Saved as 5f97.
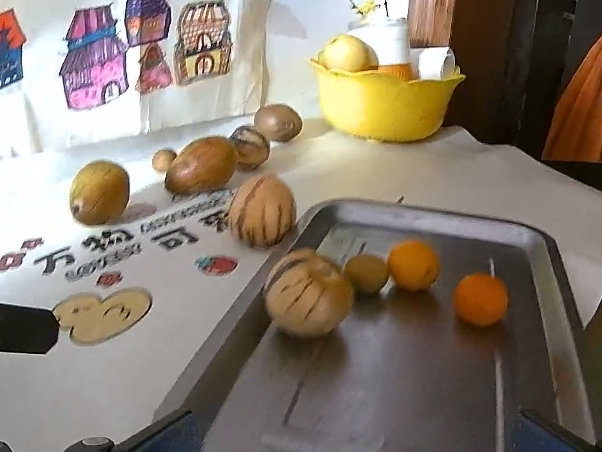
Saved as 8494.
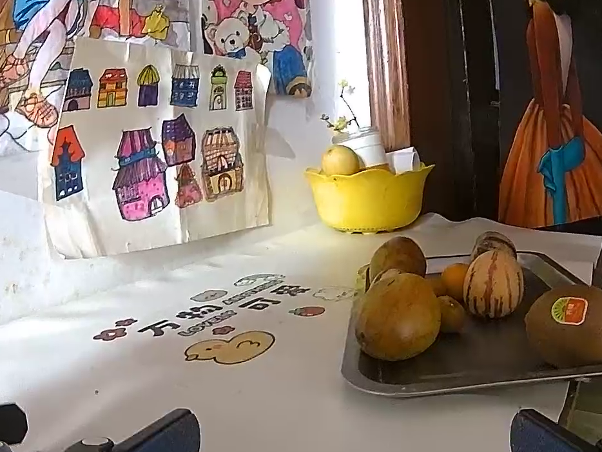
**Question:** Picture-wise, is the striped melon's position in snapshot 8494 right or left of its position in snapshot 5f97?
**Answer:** right

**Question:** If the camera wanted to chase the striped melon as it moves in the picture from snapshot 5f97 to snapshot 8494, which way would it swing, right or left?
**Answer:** right

